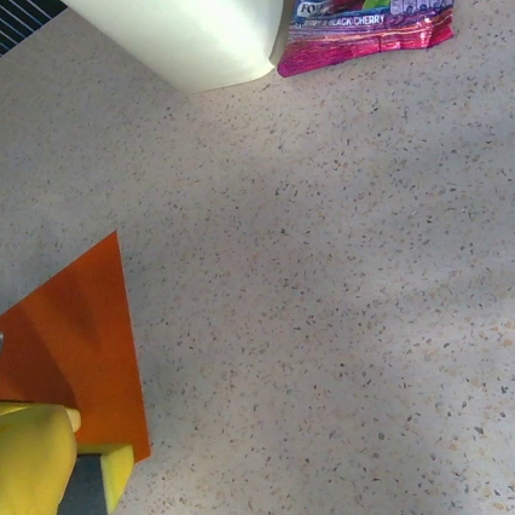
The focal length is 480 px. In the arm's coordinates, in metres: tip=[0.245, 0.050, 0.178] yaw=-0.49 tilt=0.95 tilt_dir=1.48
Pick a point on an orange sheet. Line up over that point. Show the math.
Orange sheet: at (67, 356)
Where the gripper would land: (473, 437)
Error right in the image ~ -0.321 m
Error up in the image ~ 0.068 m
Image right, in the arm's axes = (cos(yaw), sin(yaw)) = (cos(-0.49), sin(-0.49)) = (0.882, -0.471)
Image up, in the arm's axes = (-sin(yaw), cos(yaw)) = (0.471, 0.882)
Move = error right * image right + error up * image up = -0.321 * (0.882, -0.471) + 0.068 * (0.471, 0.882) = (-0.251, 0.211) m
New position = tip + move = (0.245, 0.050) + (-0.251, 0.211) = (-0.006, 0.261) m
Distance to move = sqrt((-0.251)**2 + 0.211**2) = 0.328 m
Lined up already (within 0.02 m)? 0.328 >= 0.02, so no
